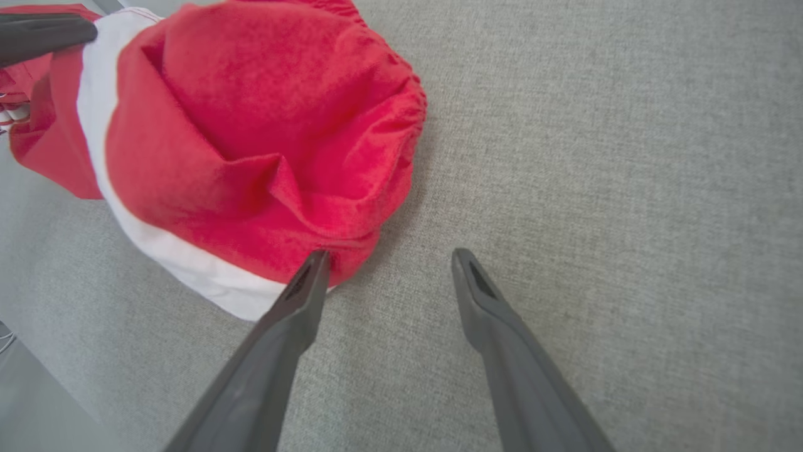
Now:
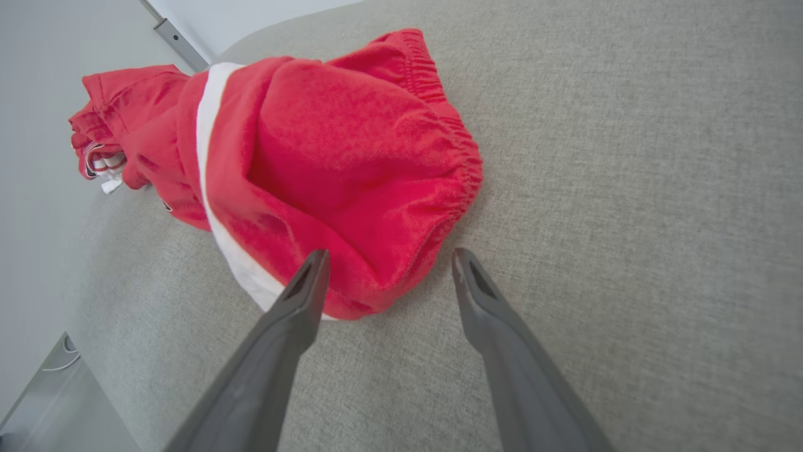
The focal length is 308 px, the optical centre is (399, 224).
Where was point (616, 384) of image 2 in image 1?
[499, 270]
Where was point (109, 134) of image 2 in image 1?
[11, 82]
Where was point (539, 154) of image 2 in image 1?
[448, 81]
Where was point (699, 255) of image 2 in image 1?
[573, 160]
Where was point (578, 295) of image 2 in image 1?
[472, 201]
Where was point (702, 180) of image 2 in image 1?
[582, 97]
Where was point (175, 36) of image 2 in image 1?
out of view
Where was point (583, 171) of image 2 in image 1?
[485, 93]
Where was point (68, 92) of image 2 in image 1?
out of view
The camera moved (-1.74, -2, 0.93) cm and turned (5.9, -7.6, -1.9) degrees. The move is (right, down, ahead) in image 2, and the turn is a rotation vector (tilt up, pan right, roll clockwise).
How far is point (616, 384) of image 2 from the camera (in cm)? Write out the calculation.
Same point in image 1: (499, 270)
Lens distortion: small
With the camera's turn undone = (499, 270) rotated by (-5.9, 7.6, 1.9) degrees = (547, 311)
Disparity in y = 311 - 384 = -73 px
Pixels from centre = 311 - 224 = 87 px
Depth = (focal length * move down - pixels from centre * move ahead) / disparity = (308 * (-2) - 87 * 0.93) / (-73) = (-616 - 80.91) / (-73) = -696.91 / (-73) = 9.5 cm
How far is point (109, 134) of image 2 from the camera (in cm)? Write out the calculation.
Same point in image 1: (11, 82)
Lens distortion: too large to triangulate
Estimated depth ~ 29.9 cm
